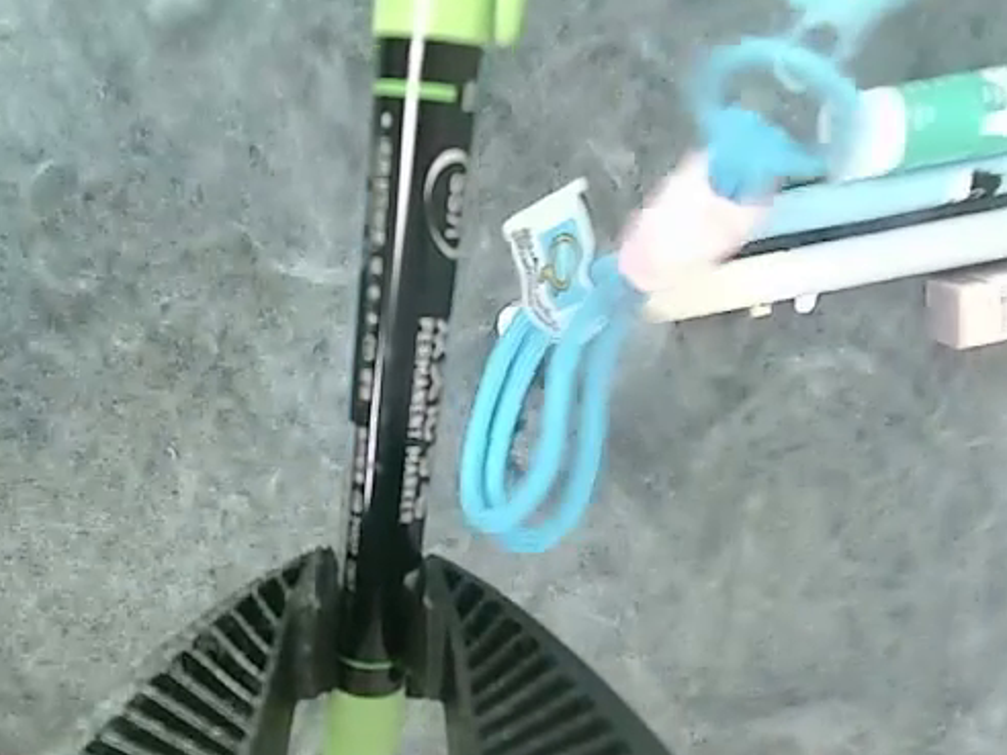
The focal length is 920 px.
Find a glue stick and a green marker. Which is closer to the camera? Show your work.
Glue stick: pixel (997, 109), depth ≈ 21.6 cm
Green marker: pixel (447, 3), depth ≈ 10.4 cm
Comparison: 10.4 < 21.6
Closer: green marker
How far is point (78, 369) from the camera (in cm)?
23.2
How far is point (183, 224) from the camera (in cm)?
22.3
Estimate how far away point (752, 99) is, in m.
0.221
